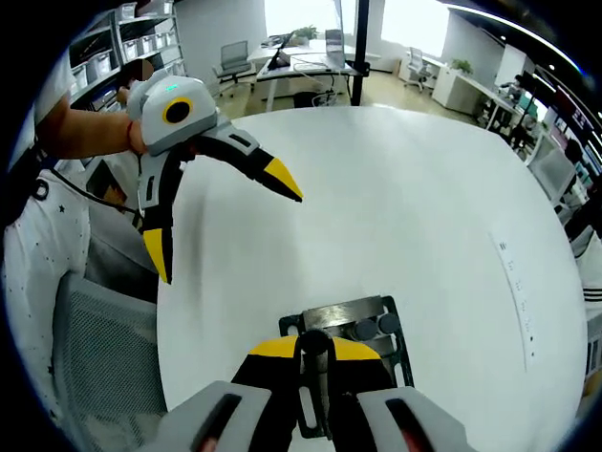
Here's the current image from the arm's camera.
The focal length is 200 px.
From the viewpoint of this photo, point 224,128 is 19 centimeters away.
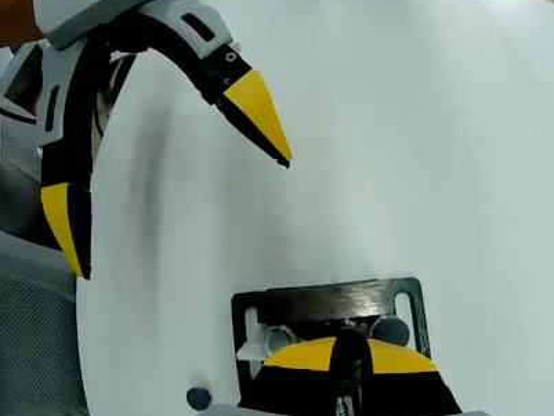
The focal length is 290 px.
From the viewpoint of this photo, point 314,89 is 27 centimeters away.
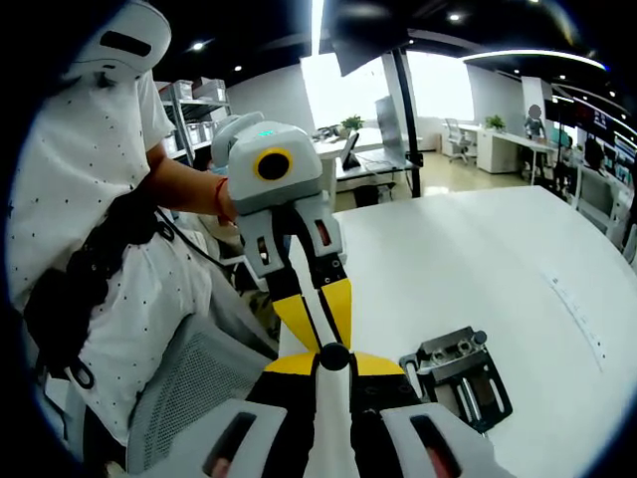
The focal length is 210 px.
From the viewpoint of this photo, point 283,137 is 13 centimeters away.
